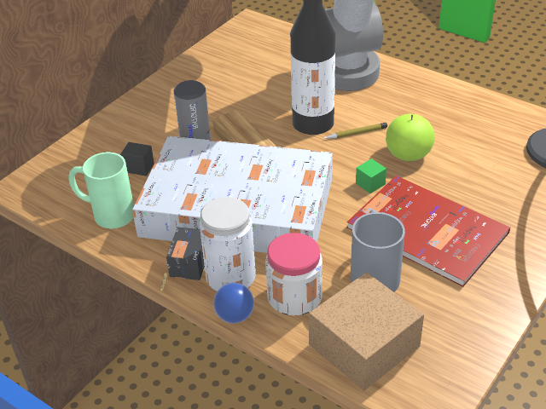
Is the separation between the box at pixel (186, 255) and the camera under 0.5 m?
no
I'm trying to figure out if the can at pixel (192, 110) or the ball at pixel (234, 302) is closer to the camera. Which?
the ball
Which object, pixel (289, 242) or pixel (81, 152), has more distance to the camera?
pixel (81, 152)
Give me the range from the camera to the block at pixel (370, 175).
approximately 1.38 m
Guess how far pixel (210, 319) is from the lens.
approximately 1.21 m
